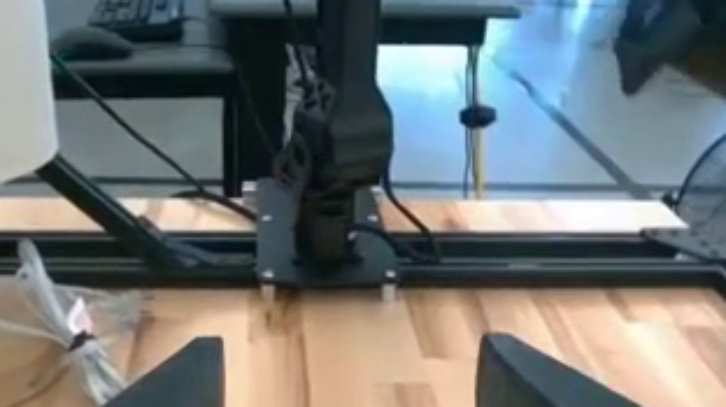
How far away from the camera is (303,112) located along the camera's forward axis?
627 millimetres

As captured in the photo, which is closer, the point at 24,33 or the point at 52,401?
the point at 24,33

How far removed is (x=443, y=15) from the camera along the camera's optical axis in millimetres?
1158

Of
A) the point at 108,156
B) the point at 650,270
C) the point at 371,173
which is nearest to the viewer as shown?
the point at 371,173

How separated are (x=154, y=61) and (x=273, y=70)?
6.93 inches

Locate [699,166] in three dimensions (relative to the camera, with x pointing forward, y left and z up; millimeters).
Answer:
(2352, -992, 108)

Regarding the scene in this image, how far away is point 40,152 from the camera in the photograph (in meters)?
0.469

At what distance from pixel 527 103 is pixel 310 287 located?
3607 millimetres

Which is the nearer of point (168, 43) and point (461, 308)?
point (461, 308)

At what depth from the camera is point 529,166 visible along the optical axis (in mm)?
3343

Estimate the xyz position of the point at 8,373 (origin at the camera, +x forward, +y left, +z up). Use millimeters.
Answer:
(496, 247, -118)

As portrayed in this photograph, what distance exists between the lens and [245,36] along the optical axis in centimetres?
111.0

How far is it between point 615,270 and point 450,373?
22.7 cm

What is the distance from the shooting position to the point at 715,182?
2.348m

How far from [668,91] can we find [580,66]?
21.90 inches

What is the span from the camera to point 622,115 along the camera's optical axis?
4.025 metres

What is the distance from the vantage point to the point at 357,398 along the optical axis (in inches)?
21.64

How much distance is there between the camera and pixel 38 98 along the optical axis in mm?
459

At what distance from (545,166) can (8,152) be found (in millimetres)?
3080

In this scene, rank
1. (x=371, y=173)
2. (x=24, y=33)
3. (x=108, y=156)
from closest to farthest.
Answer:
(x=24, y=33)
(x=371, y=173)
(x=108, y=156)

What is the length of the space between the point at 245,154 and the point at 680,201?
1.645m

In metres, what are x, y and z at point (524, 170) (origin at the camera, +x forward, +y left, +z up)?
(3.288, -0.675, 0.135)

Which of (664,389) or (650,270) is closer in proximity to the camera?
(664,389)
